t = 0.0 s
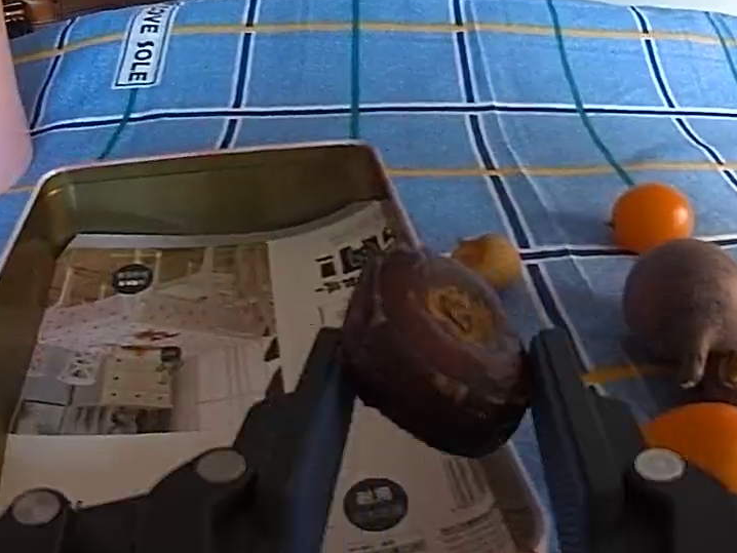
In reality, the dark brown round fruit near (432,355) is 3.7 cm wide.
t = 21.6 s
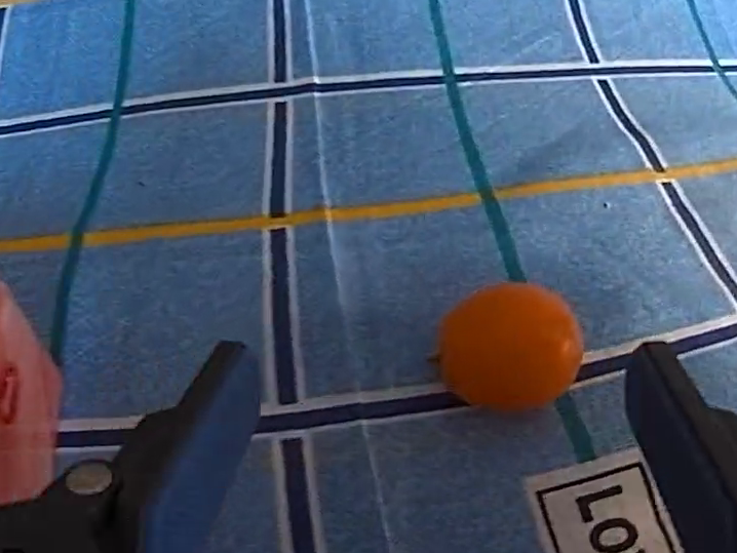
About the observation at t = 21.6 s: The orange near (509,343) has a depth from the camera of 15.8 cm.
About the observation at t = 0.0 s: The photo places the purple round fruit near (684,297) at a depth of 20.6 cm.
